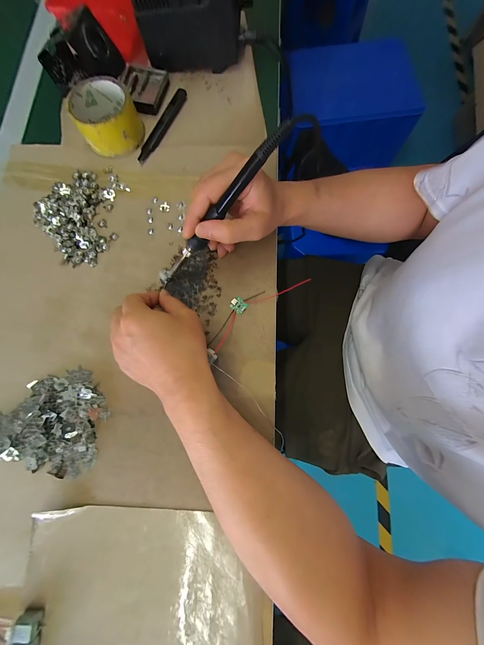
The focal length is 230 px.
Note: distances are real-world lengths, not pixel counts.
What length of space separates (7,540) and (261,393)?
310mm

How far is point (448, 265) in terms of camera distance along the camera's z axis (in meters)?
0.237

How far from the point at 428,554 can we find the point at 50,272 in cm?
134.9

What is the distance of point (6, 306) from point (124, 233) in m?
0.179

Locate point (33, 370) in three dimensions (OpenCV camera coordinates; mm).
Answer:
(-252, 58, 284)

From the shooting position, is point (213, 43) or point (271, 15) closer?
point (213, 43)

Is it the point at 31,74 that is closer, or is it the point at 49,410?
the point at 49,410

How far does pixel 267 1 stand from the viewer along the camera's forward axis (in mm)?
637

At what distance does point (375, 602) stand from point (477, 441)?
0.154 meters

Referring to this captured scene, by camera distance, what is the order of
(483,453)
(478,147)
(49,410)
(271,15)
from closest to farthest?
(483,453), (478,147), (49,410), (271,15)

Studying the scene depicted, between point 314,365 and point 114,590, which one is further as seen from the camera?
point 314,365

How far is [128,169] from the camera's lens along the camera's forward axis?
0.346m

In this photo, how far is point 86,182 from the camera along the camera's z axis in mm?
340

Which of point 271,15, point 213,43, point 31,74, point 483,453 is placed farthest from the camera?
point 271,15

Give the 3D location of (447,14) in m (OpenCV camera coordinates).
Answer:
(1.315, -1.970, 1.498)

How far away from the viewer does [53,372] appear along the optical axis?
28.4 cm

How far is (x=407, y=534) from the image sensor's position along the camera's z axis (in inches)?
33.63

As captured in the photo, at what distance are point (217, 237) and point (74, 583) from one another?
1.266 ft

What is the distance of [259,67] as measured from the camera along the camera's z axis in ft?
1.297

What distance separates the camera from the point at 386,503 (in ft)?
3.020

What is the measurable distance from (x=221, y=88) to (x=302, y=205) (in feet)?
0.894

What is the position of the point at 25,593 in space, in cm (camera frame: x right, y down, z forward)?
(-22.1, 27.8, 24.0)

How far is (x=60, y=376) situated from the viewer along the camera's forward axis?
11.12 inches
